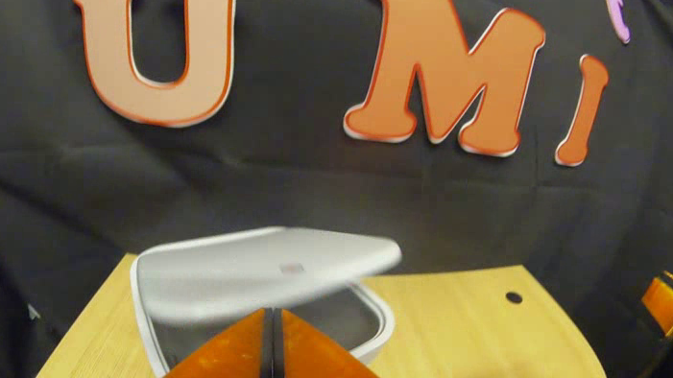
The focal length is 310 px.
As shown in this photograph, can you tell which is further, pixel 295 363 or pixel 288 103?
pixel 288 103

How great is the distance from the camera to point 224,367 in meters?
0.092

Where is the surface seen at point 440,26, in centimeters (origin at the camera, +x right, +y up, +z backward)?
(18.1, 28.4, -40.8)

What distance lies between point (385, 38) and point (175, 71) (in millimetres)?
332

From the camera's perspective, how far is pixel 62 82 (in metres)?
0.349

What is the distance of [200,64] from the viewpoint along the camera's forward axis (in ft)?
1.272

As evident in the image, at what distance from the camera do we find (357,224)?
614 millimetres

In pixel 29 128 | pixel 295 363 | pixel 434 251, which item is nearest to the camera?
pixel 295 363

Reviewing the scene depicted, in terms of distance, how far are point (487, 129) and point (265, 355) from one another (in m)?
0.555

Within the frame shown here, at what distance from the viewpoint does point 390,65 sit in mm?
435

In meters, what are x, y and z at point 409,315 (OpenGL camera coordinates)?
(0.178, -0.319, -0.632)

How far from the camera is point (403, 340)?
559 millimetres

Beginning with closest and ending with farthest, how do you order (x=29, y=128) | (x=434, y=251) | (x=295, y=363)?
1. (x=295, y=363)
2. (x=29, y=128)
3. (x=434, y=251)

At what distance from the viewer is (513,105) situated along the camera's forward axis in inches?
19.69

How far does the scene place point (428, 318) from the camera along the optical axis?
625 millimetres

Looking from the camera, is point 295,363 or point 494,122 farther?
point 494,122

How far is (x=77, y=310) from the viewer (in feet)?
1.954

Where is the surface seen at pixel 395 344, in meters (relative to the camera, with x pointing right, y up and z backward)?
(0.136, -0.354, -0.545)

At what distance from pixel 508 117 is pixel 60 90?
83.4 cm

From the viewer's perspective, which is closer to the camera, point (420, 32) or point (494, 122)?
point (420, 32)

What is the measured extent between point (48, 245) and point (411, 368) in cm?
86.4

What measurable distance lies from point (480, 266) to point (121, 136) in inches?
36.77

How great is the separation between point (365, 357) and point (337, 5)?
495mm
